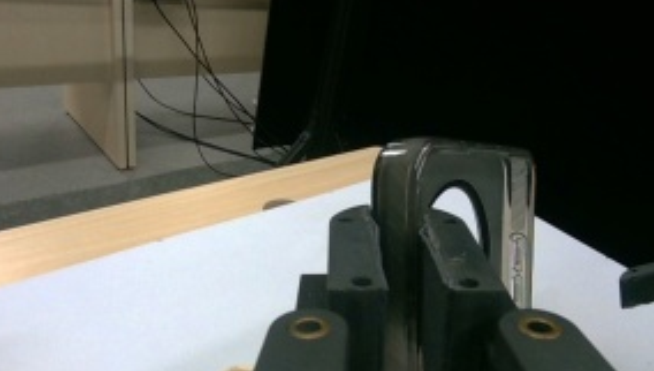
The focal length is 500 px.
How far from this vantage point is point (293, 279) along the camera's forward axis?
0.42m

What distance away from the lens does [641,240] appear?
995 mm

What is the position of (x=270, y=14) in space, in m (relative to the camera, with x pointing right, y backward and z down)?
(-0.156, -1.441, -0.477)

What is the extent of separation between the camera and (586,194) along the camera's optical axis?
1063mm

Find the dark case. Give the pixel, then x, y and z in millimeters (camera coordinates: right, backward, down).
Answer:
[514, 224], at (56, -146, 12)

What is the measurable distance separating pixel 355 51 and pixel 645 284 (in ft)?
4.14

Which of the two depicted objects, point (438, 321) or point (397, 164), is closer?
point (438, 321)

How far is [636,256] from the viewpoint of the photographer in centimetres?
100.9

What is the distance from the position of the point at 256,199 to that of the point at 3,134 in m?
1.71

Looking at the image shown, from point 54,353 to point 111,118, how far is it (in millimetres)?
1541

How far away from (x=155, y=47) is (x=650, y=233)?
1.46 metres

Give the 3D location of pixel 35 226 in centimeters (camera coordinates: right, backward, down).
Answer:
(-26.1, -45.9, 3.8)

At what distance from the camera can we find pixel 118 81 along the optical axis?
1.62 metres

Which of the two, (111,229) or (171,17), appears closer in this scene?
(111,229)

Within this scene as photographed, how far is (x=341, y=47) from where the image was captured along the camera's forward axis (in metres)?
1.44

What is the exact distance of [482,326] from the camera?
77 mm

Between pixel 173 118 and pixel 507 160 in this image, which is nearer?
pixel 507 160

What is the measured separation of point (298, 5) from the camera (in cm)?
143.3
